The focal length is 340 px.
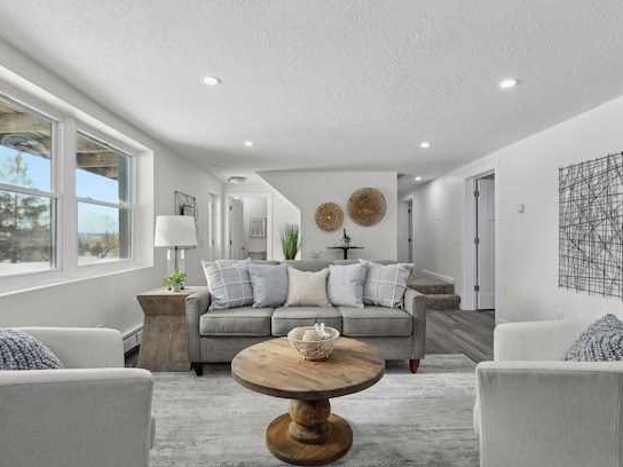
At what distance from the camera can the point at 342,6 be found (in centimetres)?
161

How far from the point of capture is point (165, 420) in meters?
2.04

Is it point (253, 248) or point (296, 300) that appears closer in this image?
point (296, 300)

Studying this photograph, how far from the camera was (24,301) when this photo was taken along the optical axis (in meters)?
2.07

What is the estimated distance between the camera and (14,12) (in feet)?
5.42

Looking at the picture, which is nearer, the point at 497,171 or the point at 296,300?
the point at 296,300

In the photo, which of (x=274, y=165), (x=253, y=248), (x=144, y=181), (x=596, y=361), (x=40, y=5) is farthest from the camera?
(x=253, y=248)

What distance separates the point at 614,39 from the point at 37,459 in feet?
10.4

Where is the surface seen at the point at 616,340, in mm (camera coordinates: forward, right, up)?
(1298, 1155, -406)

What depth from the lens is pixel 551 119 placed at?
127 inches

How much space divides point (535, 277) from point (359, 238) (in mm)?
2737

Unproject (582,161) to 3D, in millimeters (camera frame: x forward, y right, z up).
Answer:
(3088, 2427, 640)

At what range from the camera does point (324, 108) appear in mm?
2906

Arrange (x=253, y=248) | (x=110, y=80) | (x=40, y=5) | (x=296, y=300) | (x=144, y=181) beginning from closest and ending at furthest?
(x=40, y=5) < (x=110, y=80) < (x=296, y=300) < (x=144, y=181) < (x=253, y=248)

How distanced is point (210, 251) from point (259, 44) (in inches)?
192

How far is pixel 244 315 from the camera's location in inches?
108

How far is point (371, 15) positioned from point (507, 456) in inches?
76.7

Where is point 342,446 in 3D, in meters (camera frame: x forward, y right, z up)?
(1.72, 0.16, -1.09)

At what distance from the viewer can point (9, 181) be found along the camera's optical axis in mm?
2139

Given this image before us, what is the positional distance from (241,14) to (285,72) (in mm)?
628

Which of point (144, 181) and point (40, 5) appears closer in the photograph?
point (40, 5)

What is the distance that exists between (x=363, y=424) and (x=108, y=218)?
2888 mm

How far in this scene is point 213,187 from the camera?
6.49m
